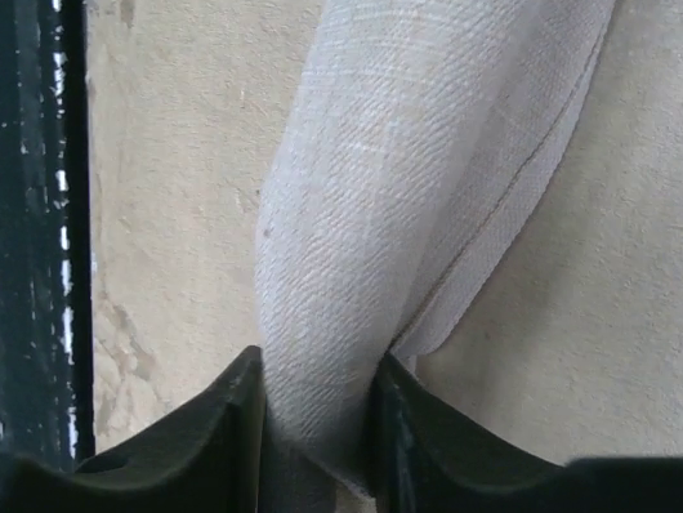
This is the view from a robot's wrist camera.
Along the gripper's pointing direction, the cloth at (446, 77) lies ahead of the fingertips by 1.4 cm.
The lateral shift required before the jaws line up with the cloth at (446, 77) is 2.4 cm to the right.
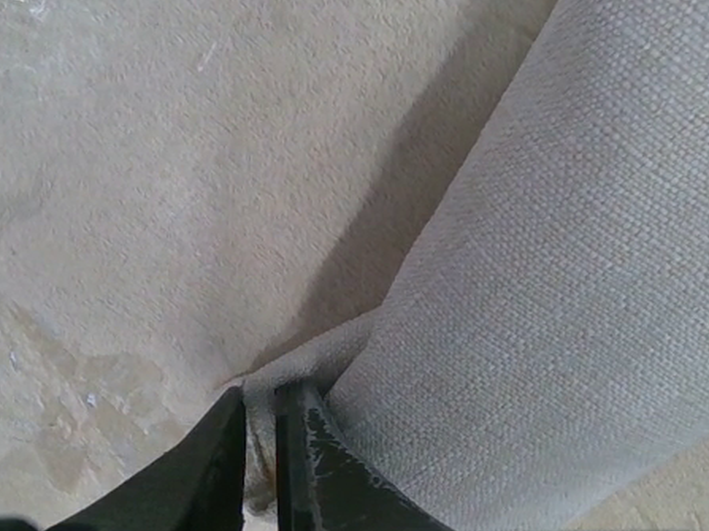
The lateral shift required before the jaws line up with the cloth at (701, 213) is 6.5 cm to the right.
